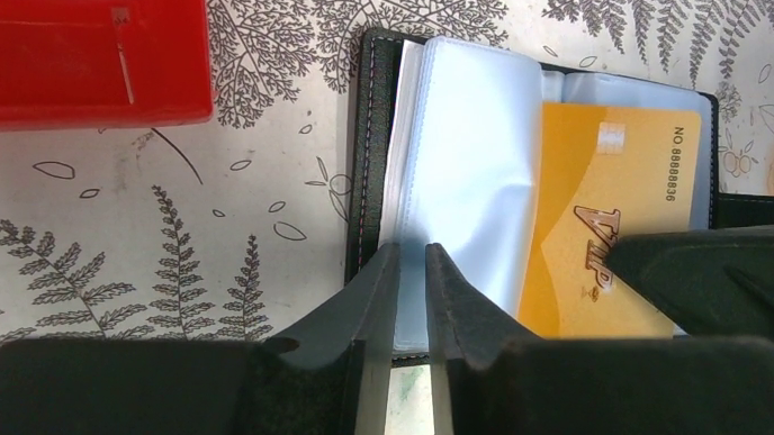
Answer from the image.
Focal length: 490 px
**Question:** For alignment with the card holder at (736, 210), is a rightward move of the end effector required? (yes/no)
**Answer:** yes

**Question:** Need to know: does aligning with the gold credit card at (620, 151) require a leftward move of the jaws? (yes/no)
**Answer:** no

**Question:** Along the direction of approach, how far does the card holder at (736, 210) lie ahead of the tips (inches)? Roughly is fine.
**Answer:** approx. 2 in

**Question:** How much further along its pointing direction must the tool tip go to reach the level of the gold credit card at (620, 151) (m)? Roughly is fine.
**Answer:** approx. 0.03 m

